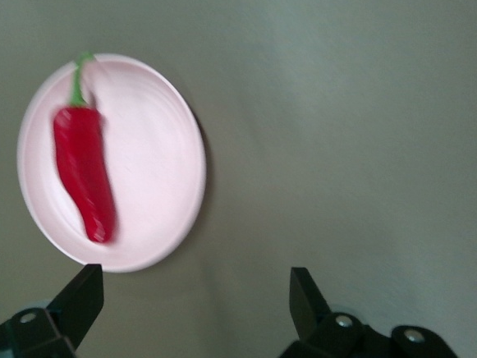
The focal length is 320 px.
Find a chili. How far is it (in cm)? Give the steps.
Location: (84, 173)
Endpoints: (56, 153), (102, 147)
Size in pixels = sqrt((102 - 56)**2 + (153 - 147)**2) = 46 px
Actual size ~ 4.1 cm
Distance from the camera = focal length * actual size / size in pixels = 320 * 4.1 / 46 = 28.5 cm
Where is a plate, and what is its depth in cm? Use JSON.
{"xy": [158, 168], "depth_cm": 30.2}
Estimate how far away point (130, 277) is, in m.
0.32
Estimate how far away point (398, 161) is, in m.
0.25
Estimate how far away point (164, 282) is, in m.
0.31
